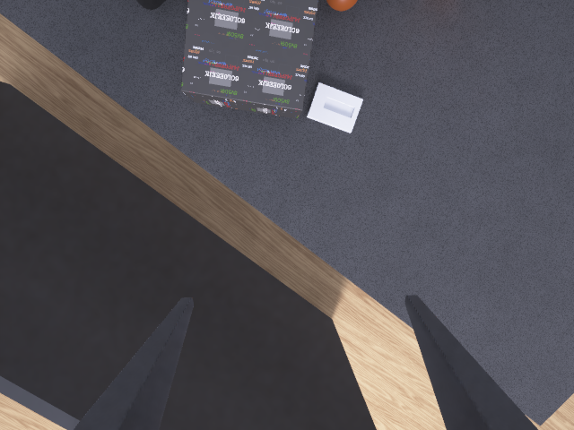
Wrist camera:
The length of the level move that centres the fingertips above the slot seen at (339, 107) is 15.6 centimetres.
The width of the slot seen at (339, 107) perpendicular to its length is 1.6 centimetres.
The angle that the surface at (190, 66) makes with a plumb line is 90°.
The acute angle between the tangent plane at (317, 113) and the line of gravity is 89°.
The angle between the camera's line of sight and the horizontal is 79°.
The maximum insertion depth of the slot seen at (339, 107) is 0.4 centimetres.
